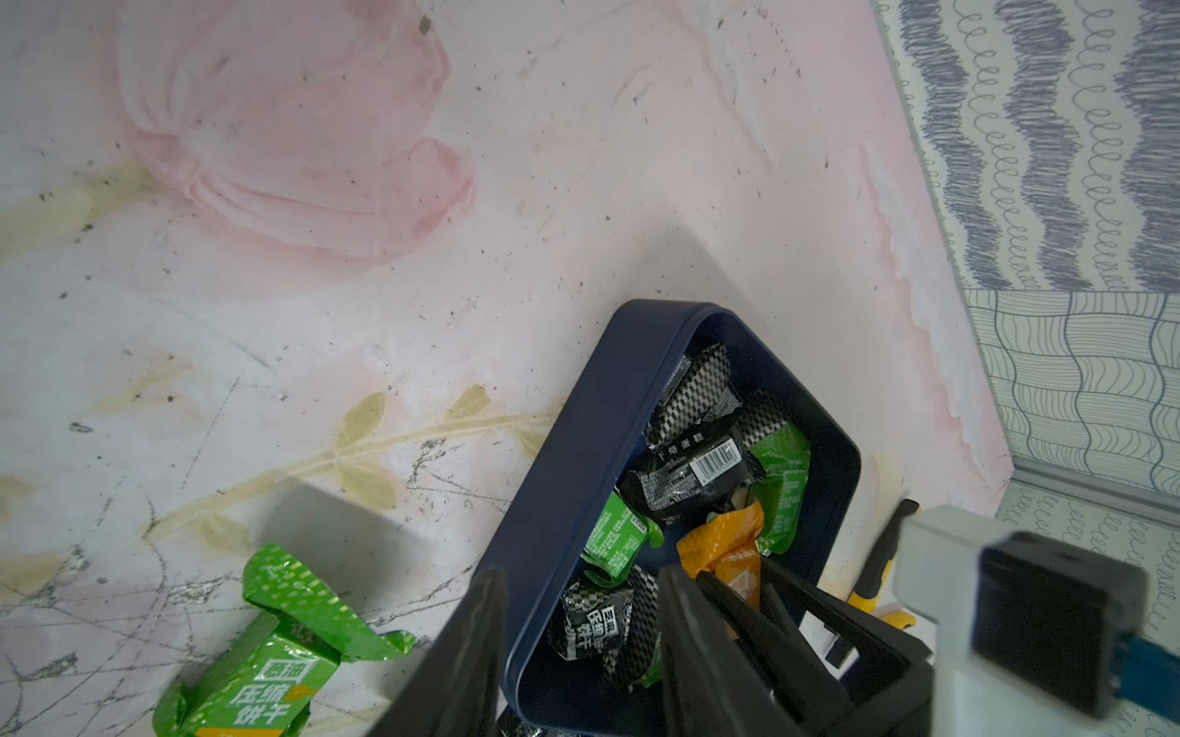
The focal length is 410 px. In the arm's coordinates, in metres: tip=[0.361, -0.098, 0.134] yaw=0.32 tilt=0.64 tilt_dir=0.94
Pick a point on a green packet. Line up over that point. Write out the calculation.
Green packet: pixel (780, 451)
Going straight down, the gripper lands at: (454, 448)
Error right in the image ≈ 0.205 m
Error up in the image ≈ -0.029 m
Image right, in the arm's axes = (cos(yaw), sin(yaw)) = (cos(0.32), sin(0.32)) = (0.949, 0.315)
Image up, in the arm's axes = (-sin(yaw), cos(yaw)) = (-0.315, 0.949)
Move = error right × image right + error up × image up = 0.205 × (0.949, 0.315) + (-0.029) × (-0.315, 0.949) = (0.204, 0.037) m
Goal = tip + move = (0.361, -0.098) + (0.204, 0.037) = (0.565, -0.061) m
Distance to move = √(0.204² + 0.037²) = 0.207 m
Lined up to begin with (within 0.02 m)? 0.207 ≥ 0.02, so no
